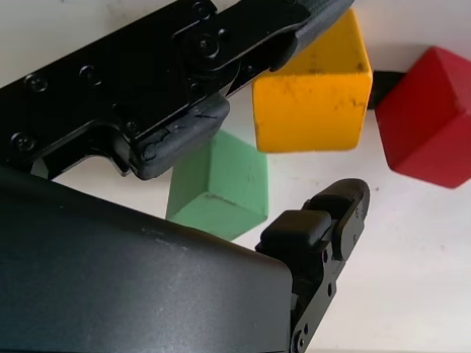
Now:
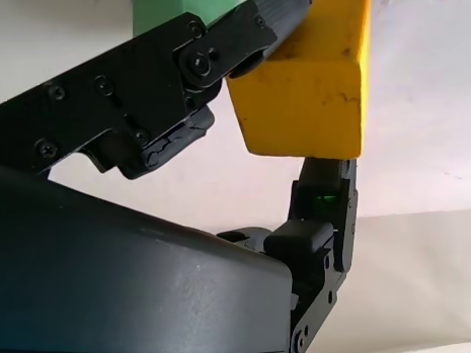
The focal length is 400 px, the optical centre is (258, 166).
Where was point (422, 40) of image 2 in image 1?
[447, 202]
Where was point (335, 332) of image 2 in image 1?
out of view
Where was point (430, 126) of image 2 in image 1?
[467, 274]
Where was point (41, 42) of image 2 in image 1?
[94, 188]
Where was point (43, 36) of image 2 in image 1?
[97, 184]
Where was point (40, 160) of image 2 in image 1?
on the gripper
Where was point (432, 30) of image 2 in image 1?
[455, 195]
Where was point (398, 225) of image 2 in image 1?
out of view
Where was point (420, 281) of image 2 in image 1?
out of view
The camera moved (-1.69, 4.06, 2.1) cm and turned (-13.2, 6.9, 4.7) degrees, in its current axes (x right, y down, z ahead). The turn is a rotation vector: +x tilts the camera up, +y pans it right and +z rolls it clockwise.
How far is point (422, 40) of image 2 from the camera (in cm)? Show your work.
Same point in image 1: (447, 202)
Lens distortion: small
Without the rotation = (447, 202) rotated by (13.2, -6.9, -4.7) degrees = (391, 97)
Parallax in y = 97 − 40 = 57 px
Pixels from centre = 97 − 166 = -69 px
Depth = (focal length × move down − pixels from centre × move ahead) ÷ parallax = (400 × 4.06 − (-69) × 2.1) ÷ 57 = (1624 − (-144.9)) ÷ 57 = 1768.9 ÷ 57 = 31.0 cm
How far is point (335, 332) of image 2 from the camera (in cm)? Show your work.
Same point in image 1: out of view, so can't triangulate
Depth by eye ≈ 74.8 cm
